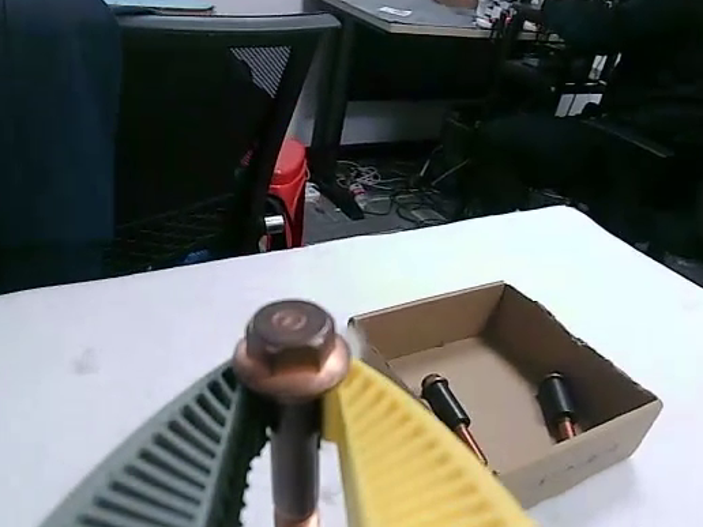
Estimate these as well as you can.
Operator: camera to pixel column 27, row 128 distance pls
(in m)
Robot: approx. 0.416 m
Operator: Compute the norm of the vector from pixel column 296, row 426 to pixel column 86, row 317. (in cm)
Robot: approx. 34.5 cm
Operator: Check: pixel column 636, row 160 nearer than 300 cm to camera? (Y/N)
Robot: Y
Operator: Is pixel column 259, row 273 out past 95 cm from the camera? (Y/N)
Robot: N
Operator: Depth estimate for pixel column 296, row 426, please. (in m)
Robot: approx. 0.112 m
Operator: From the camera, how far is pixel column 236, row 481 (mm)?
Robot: approx. 91 mm
